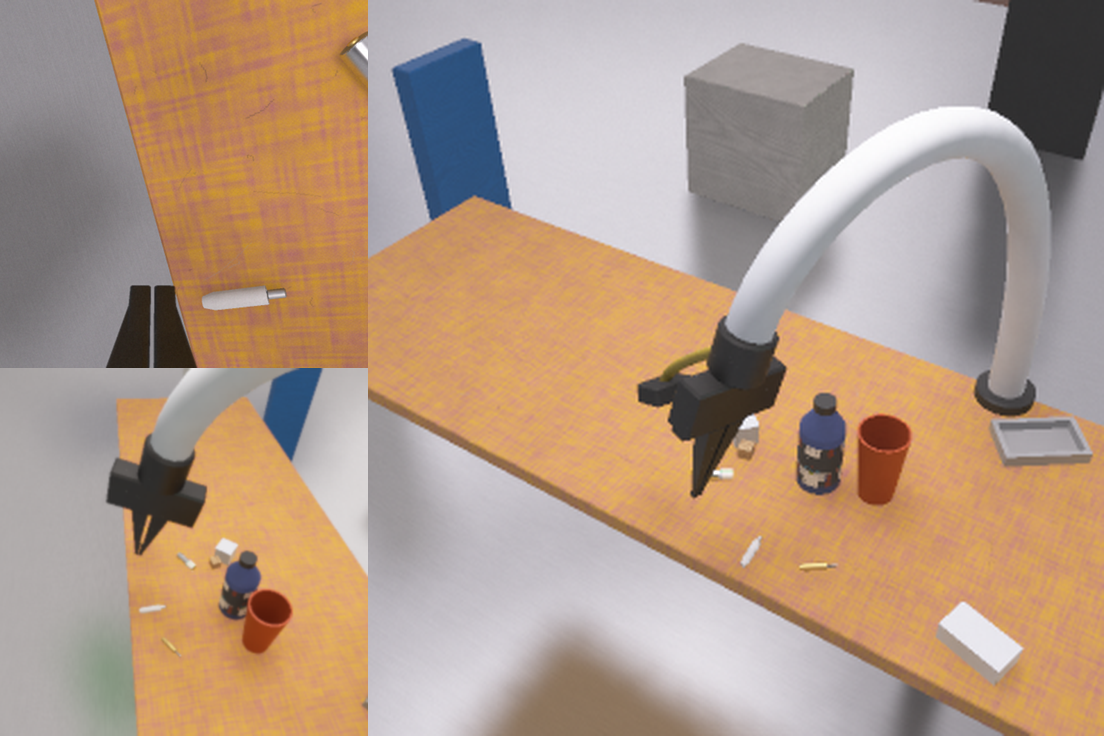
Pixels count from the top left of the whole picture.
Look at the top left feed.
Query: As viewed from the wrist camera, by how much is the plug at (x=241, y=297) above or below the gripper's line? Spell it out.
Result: down by seven centimetres
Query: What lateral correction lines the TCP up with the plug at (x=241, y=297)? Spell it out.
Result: right by five centimetres
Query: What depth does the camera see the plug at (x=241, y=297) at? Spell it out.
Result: twenty centimetres
